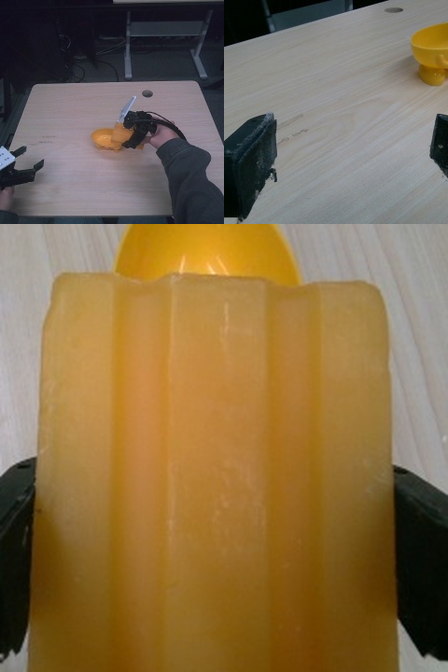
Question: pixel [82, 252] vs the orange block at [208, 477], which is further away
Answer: pixel [82, 252]

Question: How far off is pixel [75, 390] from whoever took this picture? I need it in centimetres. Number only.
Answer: 7.3

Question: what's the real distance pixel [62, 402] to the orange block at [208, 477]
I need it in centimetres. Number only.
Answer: 3.0

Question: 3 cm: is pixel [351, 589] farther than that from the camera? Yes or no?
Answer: Yes.

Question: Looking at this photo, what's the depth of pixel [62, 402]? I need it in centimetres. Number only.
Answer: 7.2

